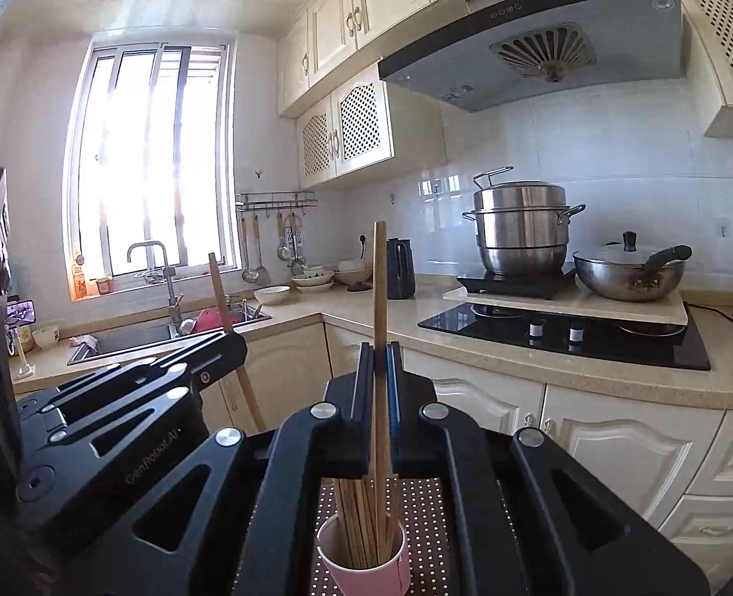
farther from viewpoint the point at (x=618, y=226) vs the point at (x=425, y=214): The point at (x=425, y=214)
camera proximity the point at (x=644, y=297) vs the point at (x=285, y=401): The point at (x=644, y=297)
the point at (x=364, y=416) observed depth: 83 mm
